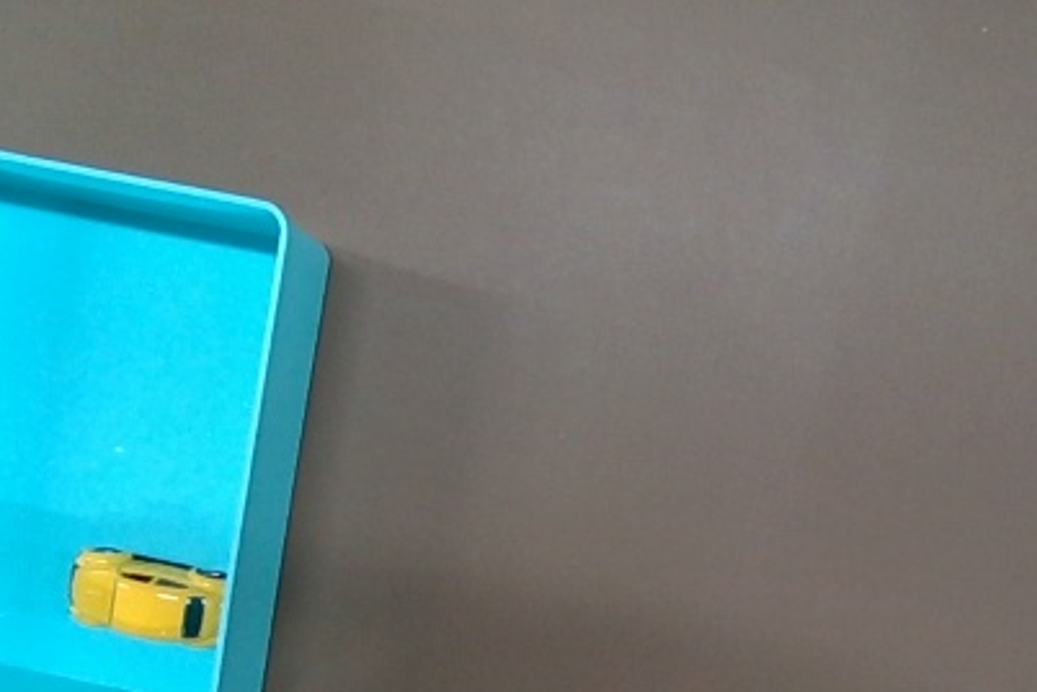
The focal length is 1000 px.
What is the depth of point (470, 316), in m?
0.602
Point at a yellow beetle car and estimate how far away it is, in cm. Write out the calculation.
Location: (138, 595)
Edges: (137, 636), (154, 558)
Size in the image = √((154 − 137)² + (636 − 558)²) = 80 px
Actual size ≈ 4.9 cm
Distance from the camera = focal length × actual size ÷ size in the image = 1000 × 4.9 ÷ 80 = 61.2 cm
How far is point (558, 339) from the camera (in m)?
0.600
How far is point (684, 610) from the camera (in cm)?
61.3
